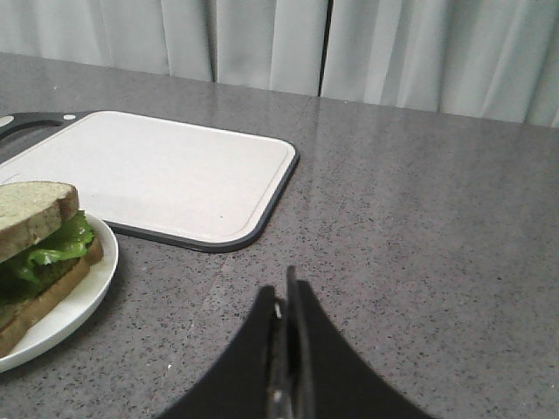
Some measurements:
Estimate the camera's range to point (541, 174). No need to be exact. Reply in plain English. -> It's roughly 0.55 m from the lens.
Could you work out the distance between point (343, 128) and point (225, 398)? No need to be exact. Reply in plain English. -> About 0.60 m, straight-line.
Tell me: point (460, 14) or point (183, 268), which is nearer the camera? Reply in plain English. -> That would be point (183, 268).
From where the camera stands, is point (62, 130) or point (518, 283) closer? Reply in plain English. -> Pretty sure it's point (518, 283).
